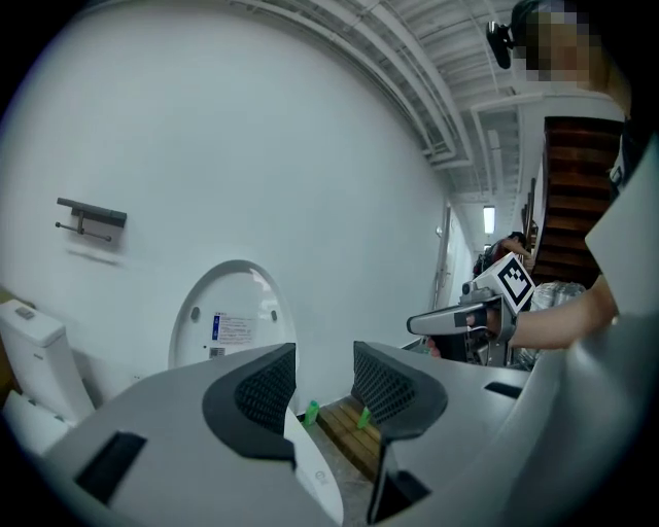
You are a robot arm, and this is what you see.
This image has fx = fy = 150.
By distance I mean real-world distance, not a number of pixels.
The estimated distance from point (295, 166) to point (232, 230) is 0.387 meters.
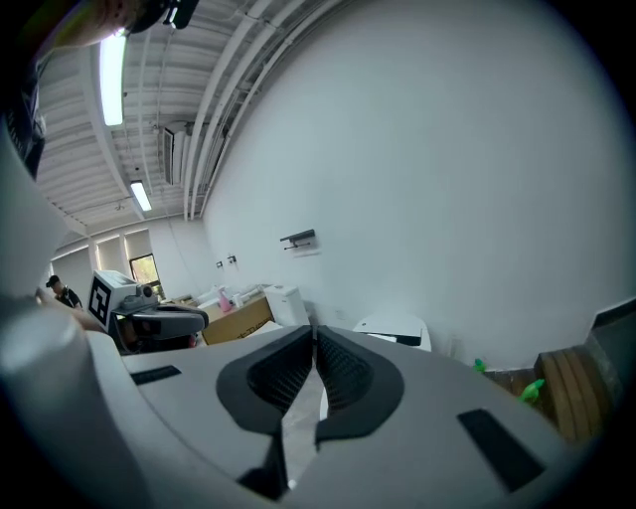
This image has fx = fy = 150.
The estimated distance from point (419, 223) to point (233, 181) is 2.115 meters.
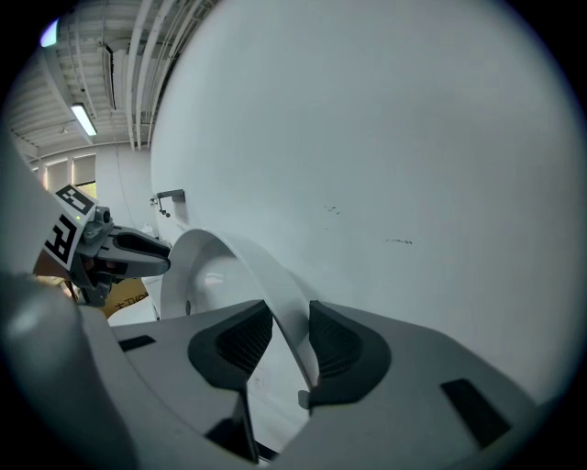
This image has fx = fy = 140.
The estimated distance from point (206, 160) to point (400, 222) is 0.380 meters.
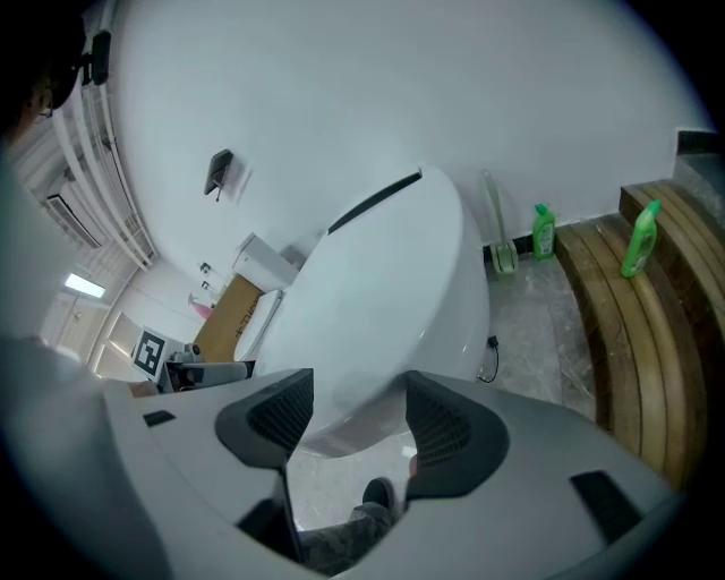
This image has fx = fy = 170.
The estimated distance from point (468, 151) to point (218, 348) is 1.480 meters.
